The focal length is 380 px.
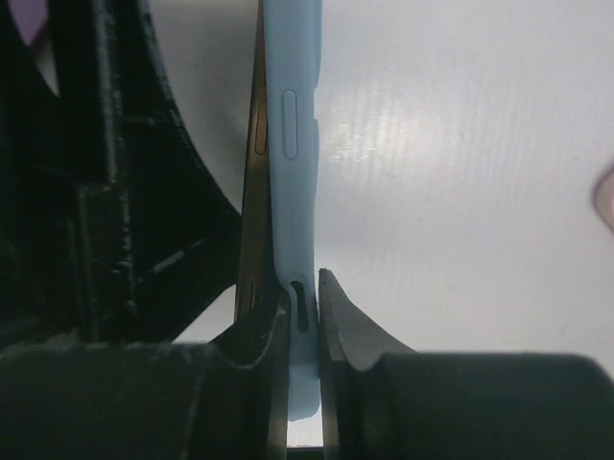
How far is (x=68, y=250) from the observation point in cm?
8.3

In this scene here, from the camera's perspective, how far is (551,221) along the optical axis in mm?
198

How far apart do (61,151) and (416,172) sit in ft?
0.481

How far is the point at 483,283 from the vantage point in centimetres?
20.5

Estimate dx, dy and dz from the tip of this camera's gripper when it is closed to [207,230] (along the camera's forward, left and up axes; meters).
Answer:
(-0.013, 0.036, 0.018)

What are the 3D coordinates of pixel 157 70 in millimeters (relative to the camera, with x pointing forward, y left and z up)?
(93, 38, 41)

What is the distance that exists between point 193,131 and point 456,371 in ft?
0.572

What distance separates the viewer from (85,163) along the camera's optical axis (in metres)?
0.082

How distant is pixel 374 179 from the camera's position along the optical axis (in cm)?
18.0

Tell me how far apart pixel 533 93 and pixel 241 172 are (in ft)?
0.479

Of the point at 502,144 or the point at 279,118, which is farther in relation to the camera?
the point at 502,144

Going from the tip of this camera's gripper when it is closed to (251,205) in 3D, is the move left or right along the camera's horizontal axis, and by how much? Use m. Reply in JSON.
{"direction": "left", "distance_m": 0.019}

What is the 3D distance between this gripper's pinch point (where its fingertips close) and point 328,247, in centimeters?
4.2

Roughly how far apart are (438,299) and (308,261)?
0.117 meters

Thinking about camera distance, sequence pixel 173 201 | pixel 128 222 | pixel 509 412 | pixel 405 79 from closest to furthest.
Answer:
pixel 509 412, pixel 128 222, pixel 173 201, pixel 405 79

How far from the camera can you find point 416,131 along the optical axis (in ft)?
0.573

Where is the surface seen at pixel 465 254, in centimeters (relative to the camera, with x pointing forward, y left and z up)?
(19.8, -8.4, -1.2)

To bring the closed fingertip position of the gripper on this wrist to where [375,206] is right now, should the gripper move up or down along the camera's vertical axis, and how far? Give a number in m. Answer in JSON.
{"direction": "up", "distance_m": 0.031}

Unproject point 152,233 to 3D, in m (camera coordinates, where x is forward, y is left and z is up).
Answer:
(0.112, 0.047, 0.000)

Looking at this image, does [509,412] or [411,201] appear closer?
[509,412]

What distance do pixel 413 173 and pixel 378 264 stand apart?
0.161 ft

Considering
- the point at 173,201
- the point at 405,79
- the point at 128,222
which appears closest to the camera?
the point at 128,222

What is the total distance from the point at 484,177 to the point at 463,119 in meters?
0.032

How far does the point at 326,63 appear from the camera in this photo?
16.1 centimetres

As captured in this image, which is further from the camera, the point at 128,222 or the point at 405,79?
the point at 405,79

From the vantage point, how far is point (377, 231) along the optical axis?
0.619ft

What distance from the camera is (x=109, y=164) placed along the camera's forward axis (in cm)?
8.4
